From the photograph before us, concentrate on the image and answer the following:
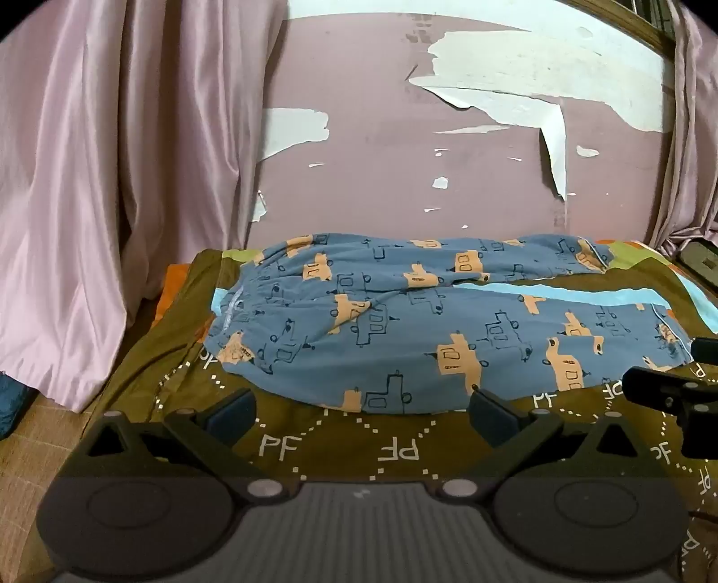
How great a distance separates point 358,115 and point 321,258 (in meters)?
0.253

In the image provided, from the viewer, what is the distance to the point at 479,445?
244 mm

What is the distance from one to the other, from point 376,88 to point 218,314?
16.59 inches

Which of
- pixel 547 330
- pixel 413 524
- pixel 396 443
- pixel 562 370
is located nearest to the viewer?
pixel 413 524

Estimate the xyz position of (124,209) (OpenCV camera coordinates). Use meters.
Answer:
(-0.321, -0.133, 0.349)

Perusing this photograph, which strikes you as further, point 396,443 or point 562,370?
point 562,370

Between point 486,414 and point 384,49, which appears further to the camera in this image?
point 384,49

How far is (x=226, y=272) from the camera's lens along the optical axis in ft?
1.454

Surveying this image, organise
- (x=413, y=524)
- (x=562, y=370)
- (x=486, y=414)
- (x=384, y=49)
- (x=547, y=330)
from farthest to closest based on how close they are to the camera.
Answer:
(x=384, y=49)
(x=547, y=330)
(x=562, y=370)
(x=486, y=414)
(x=413, y=524)

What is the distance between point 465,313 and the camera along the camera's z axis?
14.96 inches

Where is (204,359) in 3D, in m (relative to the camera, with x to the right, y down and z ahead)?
(-0.156, 0.050, 0.298)

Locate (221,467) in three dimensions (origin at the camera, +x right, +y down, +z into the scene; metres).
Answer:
(-0.032, 0.036, 0.064)

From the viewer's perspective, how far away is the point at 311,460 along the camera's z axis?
0.732 feet

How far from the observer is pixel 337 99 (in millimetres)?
464

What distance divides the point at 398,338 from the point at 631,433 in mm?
284

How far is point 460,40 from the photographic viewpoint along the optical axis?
0.411m

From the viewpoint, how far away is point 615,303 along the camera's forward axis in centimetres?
40.2

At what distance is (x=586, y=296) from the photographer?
420 millimetres

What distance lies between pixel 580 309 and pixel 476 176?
29.5 cm

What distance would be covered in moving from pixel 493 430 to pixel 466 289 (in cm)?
32.5

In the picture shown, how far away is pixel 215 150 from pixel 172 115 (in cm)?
11.2

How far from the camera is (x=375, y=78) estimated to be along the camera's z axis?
448 millimetres

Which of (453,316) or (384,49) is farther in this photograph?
(384,49)
